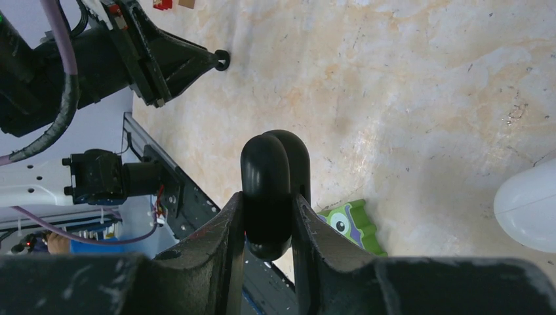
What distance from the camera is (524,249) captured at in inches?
5.97

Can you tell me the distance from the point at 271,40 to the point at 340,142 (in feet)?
0.46

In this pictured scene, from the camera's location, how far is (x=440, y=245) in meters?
0.18

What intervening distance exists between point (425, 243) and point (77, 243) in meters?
0.87

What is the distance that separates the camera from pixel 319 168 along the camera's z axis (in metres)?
0.26

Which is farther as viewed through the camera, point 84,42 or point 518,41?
point 84,42

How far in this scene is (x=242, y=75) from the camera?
1.122ft

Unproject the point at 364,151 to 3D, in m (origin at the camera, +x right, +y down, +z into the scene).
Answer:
(0.068, -0.006, 0.223)

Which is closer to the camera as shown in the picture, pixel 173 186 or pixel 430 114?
pixel 430 114

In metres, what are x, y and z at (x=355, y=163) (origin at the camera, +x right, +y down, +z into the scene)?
(0.063, 0.003, 0.229)

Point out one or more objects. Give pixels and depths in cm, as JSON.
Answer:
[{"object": "rounded white case", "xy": [528, 207], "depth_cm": 13.2}, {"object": "black charging case", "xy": [274, 177], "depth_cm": 13.0}]

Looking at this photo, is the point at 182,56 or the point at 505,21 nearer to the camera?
the point at 505,21

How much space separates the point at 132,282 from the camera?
3.3 cm

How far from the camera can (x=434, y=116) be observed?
0.601 feet

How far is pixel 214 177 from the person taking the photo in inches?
15.93

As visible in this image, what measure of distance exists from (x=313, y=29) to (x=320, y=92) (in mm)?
58

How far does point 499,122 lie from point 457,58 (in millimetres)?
46

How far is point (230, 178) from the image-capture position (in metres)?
0.37
